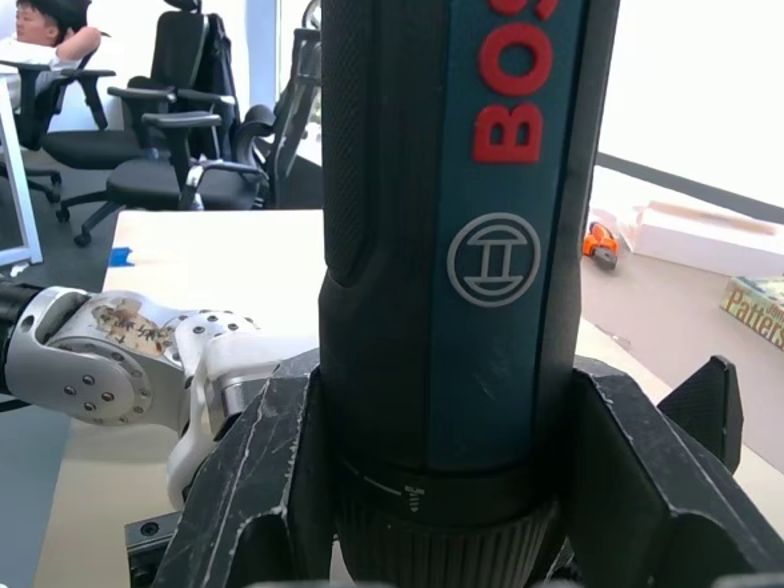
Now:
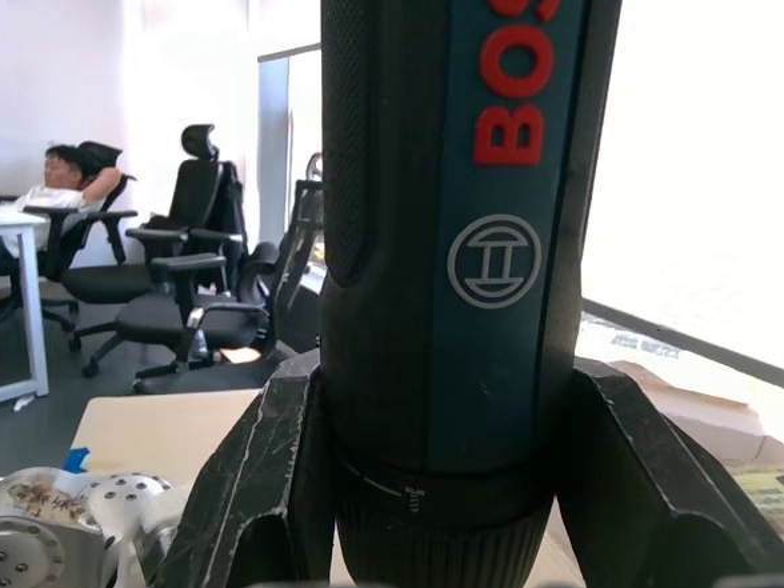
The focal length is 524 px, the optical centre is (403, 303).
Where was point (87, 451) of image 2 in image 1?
[130, 250]
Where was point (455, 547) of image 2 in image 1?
on the gripper
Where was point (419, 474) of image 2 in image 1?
on the gripper
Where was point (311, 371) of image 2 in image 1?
on the gripper
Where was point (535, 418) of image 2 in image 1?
on the gripper
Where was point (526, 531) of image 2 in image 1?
on the gripper
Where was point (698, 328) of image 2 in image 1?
[721, 175]
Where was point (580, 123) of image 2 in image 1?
on the gripper
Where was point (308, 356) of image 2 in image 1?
on the gripper
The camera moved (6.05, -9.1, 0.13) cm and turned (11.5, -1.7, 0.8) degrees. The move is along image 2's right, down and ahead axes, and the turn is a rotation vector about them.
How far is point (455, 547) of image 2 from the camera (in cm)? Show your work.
Same point in image 1: it moves with the camera, so can't triangulate
Depth by eye ≈ 7.7 cm
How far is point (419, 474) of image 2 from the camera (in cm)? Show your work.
Same point in image 1: it moves with the camera, so can't triangulate
Depth by eye ≈ 7.2 cm
